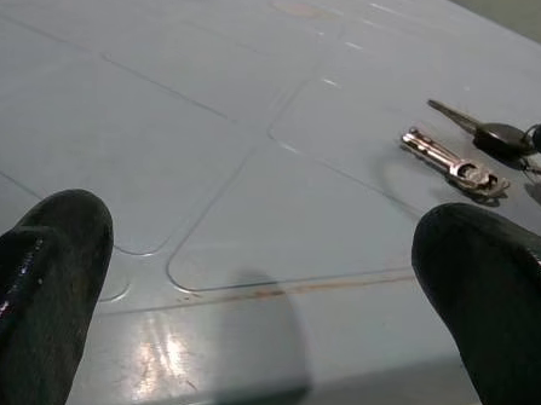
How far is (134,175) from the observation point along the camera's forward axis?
0.185 meters

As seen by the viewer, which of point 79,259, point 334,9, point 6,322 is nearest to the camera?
point 6,322

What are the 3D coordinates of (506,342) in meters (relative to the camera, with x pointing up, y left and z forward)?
(-0.021, -0.035, 0.078)

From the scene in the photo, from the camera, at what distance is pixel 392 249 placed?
0.622 feet

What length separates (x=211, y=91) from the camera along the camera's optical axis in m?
0.269

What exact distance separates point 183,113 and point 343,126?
0.090 m

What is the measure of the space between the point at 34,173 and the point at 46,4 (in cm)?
21.6

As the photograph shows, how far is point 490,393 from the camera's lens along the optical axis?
82mm

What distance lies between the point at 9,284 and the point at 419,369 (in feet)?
0.392

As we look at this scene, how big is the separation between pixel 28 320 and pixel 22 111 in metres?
0.167

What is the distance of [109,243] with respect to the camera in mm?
99

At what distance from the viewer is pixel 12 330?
60 millimetres

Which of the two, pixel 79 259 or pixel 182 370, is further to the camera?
pixel 182 370

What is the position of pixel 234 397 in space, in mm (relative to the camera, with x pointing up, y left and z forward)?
(-48, 9, 123)

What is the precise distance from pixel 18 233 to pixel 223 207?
113mm

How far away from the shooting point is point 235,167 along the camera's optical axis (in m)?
0.209

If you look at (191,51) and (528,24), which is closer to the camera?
(191,51)

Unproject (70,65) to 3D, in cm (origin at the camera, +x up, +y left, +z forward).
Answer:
(7.3, 10.7, 25.2)

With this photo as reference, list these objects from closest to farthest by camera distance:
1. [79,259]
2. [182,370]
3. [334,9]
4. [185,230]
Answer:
[79,259] → [182,370] → [185,230] → [334,9]

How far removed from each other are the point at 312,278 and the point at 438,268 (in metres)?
0.069

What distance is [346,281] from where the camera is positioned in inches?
6.61

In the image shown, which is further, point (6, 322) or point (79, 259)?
point (79, 259)

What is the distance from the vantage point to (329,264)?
0.568ft
